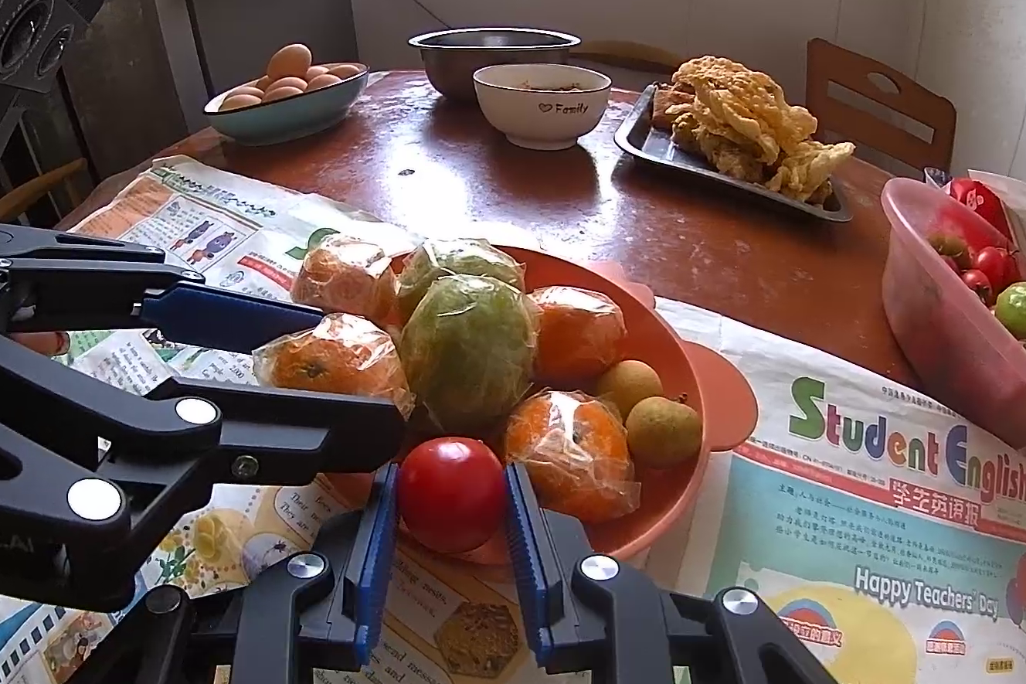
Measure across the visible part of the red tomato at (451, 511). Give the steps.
Physical size ≈ 3.0 cm
Edges: (451, 437), (451, 554)
Size in pixels = 554 - 437 = 117 px
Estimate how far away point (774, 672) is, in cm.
4.9
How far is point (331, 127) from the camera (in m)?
0.443
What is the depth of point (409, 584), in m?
0.135
